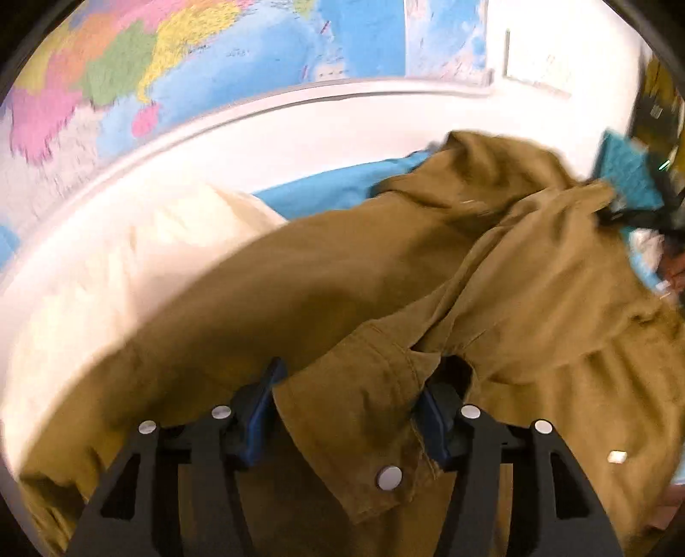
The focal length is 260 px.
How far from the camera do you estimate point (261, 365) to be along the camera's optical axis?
0.399 feet

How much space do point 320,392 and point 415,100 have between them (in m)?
0.322

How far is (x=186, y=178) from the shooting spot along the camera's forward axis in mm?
228

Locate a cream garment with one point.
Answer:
(141, 257)

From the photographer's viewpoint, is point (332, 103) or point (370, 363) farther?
point (332, 103)

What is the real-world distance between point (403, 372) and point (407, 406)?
1.3cm

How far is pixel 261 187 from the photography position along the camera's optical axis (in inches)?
10.57

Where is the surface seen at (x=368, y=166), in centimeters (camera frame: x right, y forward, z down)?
(3.2, 28.5, -15.3)

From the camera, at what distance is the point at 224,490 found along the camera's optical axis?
4.3 centimetres

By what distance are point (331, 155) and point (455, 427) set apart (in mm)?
287

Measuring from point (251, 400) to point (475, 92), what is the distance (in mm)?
408

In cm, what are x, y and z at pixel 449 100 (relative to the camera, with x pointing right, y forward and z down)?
(13.9, 25.1, -25.0)

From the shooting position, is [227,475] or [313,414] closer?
[227,475]

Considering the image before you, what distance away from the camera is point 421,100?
244 mm

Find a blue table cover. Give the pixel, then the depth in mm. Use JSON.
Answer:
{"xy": [326, 189], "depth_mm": 282}

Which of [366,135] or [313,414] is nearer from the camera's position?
[313,414]

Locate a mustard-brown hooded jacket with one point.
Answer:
[385,279]

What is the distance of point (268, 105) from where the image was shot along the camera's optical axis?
20.6cm

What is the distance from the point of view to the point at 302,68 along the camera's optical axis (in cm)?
18.5

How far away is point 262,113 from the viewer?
0.691 ft
